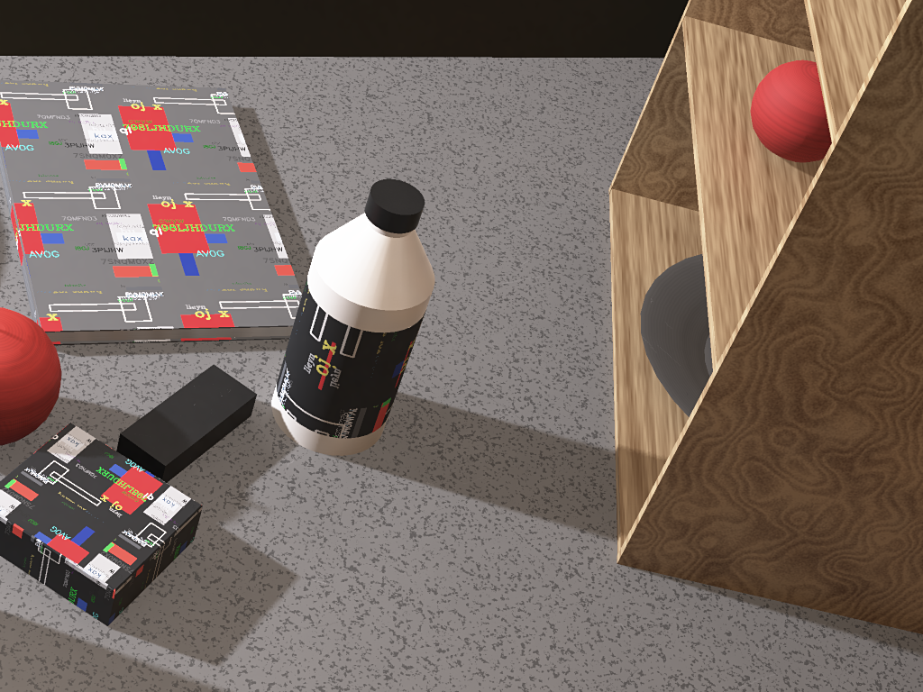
**Give me the range from the camera to the bottle at pixel (x=356, y=326). (in mm) No need to be exact. Leave out the unit.**
925

**From where this photo was taken, how far away is the box at pixel (x=92, y=523)? (in mm) No need to be exact. Leave out the unit.**
869

**Of the spot at pixel (x=763, y=34) and the block at pixel (x=187, y=423), which one is farther from the camera?**
spot at pixel (x=763, y=34)

**From where this photo was taken, how far away is the spot at pixel (x=297, y=276)? (in mm) No need to be exact. Leave out the unit.**
1100

**Depth estimate for the spot at pixel (x=735, y=574), please. (in mm) No need to be exact. Leave out the unit.**
993

**Tell me the distance between the spot at pixel (x=230, y=122) and the box at pixel (x=92, y=523). (in mm) No need to be exact. Leave out the unit.**
398

